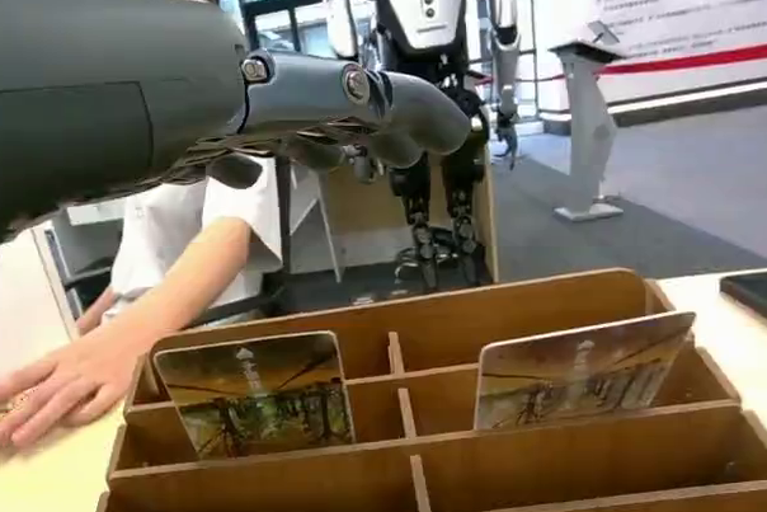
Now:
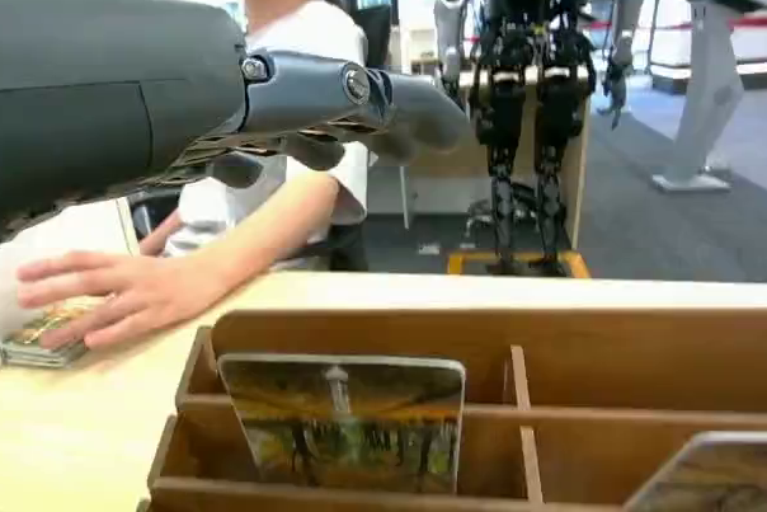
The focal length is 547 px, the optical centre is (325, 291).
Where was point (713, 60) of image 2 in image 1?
[586, 104]
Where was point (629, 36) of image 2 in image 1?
[510, 89]
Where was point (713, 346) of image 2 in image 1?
[535, 312]
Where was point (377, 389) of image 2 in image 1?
[277, 363]
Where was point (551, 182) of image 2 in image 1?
[465, 223]
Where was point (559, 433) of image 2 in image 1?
[427, 389]
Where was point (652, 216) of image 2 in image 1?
[560, 245]
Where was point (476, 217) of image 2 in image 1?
[404, 264]
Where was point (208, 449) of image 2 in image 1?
[157, 452]
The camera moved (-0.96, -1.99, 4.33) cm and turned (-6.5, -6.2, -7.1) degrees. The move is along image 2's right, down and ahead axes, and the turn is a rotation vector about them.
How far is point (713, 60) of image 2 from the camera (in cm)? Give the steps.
Same point in image 1: (586, 104)
Lens distortion: small
With the camera's turn undone = (586, 104) rotated by (6.5, 6.2, 7.1) degrees = (705, 59)
Shift in x = 705 - 713 = -8 px, too small to triangulate
Estimated depth: about 252.5 cm
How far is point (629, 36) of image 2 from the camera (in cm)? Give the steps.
Same point in image 1: (510, 89)
Lens distortion: small
With the camera's turn undone = (510, 89) rotated by (6.5, 6.2, 7.1) degrees = (620, 35)
Shift in x = 620 - 629 = -9 px, too small to triangulate
Estimated depth: about 165.3 cm
